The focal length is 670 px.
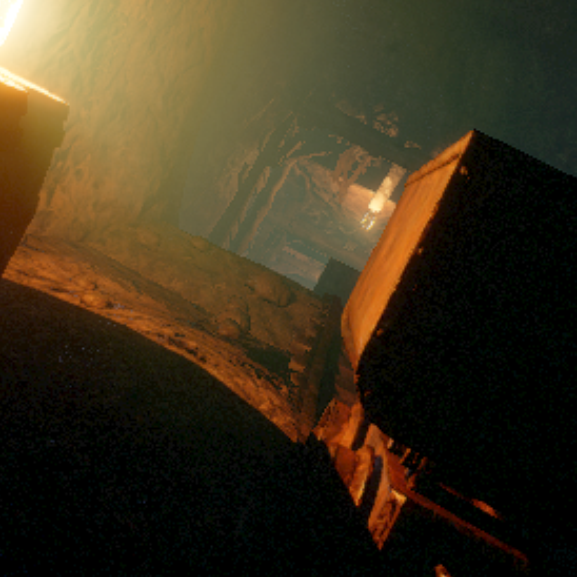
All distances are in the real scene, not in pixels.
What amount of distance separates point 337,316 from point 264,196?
801 cm

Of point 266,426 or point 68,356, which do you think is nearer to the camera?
point 68,356

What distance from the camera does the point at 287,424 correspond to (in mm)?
3691

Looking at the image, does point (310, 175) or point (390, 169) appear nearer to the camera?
point (390, 169)

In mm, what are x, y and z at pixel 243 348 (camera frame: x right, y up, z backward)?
(-324, -398, -4907)

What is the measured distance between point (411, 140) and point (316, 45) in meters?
2.24

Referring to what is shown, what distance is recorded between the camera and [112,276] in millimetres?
5076

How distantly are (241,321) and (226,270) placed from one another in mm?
615

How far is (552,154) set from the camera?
1017 cm

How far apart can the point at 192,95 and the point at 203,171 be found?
11.9ft

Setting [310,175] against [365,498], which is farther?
[310,175]

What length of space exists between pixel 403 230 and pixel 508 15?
680cm

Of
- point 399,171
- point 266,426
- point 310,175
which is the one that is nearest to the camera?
point 266,426

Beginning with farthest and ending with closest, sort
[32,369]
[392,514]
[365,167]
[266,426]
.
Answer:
[365,167], [266,426], [32,369], [392,514]

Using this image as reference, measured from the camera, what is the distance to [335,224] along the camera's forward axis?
1705 centimetres

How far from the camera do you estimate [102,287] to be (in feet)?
15.2

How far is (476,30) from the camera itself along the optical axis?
8.43m

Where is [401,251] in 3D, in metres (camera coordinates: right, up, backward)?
(0.34, 0.12, -2.08)

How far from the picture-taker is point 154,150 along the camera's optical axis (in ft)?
19.6

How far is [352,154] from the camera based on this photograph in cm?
1221

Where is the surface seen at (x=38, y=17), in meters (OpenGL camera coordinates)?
(-1.58, 1.71, -4.03)

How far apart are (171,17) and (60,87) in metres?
1.26

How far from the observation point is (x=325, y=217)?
17550 mm
